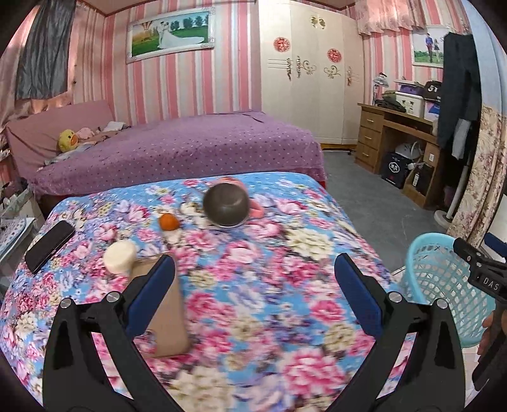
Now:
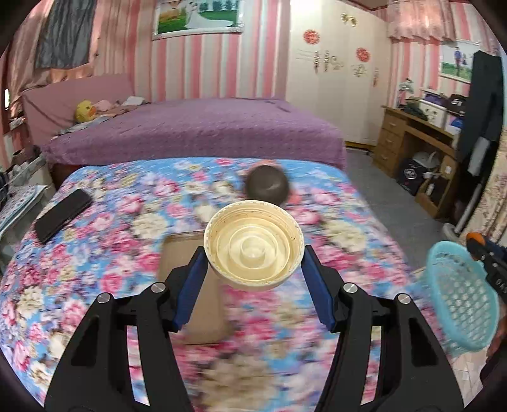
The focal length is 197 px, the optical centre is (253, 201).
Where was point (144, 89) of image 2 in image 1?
[124, 113]
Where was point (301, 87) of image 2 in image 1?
[276, 96]
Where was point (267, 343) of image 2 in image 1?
[225, 355]
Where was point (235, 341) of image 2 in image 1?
[195, 354]
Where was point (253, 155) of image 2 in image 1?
[229, 171]
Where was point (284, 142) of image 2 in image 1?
[259, 153]
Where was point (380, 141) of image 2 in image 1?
[359, 139]
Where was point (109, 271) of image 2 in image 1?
[89, 295]
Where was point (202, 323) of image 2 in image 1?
[166, 337]
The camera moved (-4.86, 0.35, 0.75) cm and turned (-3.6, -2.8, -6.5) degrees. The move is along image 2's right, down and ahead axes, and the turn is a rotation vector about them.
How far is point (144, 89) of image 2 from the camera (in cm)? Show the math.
Match in image 1: (124, 113)
Lens distortion: too large to triangulate
Depth by eye ≈ 226.9 cm
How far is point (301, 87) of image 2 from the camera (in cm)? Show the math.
Match in image 1: (276, 96)
Lens distortion: too large to triangulate
Depth by eye ≈ 200.6 cm
